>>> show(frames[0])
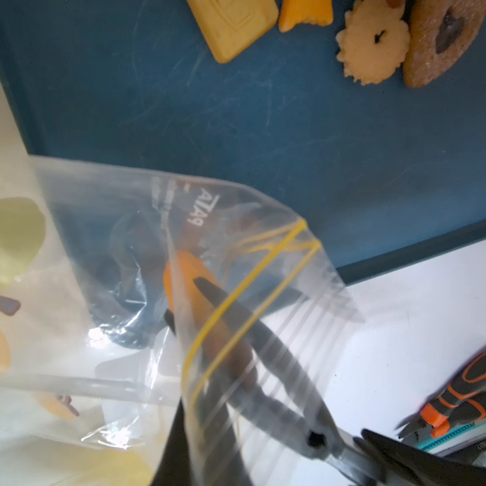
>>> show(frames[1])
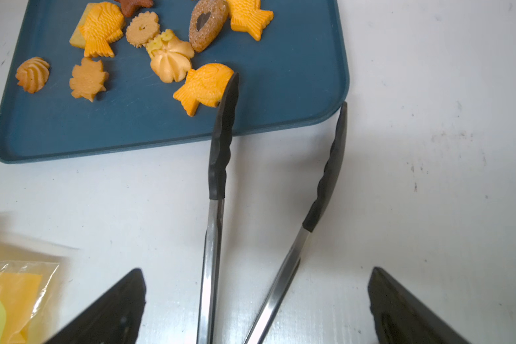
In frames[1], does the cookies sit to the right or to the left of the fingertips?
left
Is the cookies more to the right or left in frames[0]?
right
